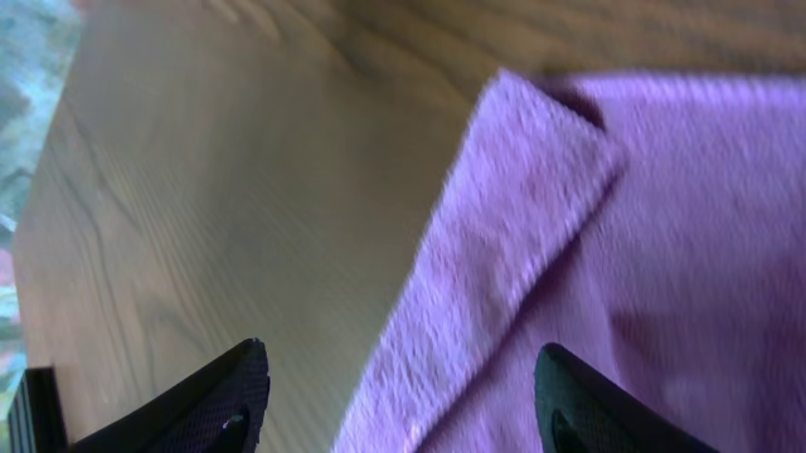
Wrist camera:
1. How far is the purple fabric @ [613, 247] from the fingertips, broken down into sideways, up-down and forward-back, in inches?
That's 2.3 inches to the right, 0.8 inches up and 1.0 inches forward.
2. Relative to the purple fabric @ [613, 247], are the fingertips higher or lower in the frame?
In the frame, the fingertips appear lower than the purple fabric @ [613, 247].
